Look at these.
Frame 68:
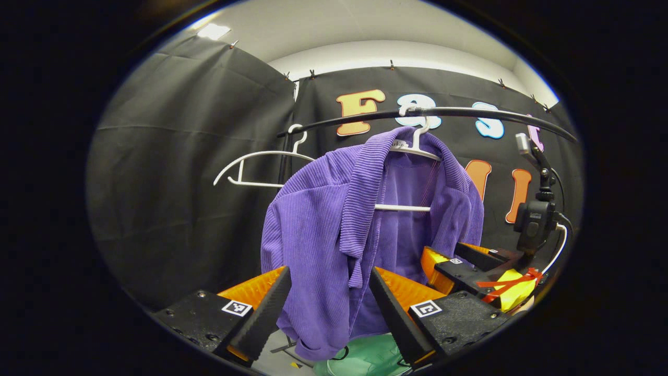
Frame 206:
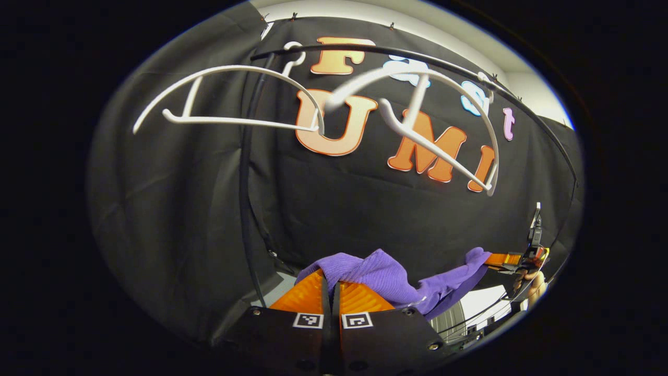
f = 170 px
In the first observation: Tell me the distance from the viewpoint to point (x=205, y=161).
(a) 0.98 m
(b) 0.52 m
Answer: b
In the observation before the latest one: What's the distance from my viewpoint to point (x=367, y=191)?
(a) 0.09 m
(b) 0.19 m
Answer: b
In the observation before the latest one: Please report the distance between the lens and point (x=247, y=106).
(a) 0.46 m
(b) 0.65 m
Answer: b
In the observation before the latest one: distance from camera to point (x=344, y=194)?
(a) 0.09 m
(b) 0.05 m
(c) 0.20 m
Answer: c
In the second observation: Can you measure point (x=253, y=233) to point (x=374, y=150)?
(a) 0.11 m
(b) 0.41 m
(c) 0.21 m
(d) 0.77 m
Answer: d
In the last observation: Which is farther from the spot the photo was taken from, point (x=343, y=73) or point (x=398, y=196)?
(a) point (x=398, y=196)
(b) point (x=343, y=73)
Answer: a
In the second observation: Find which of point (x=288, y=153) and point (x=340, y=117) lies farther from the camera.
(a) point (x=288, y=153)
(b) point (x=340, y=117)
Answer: a
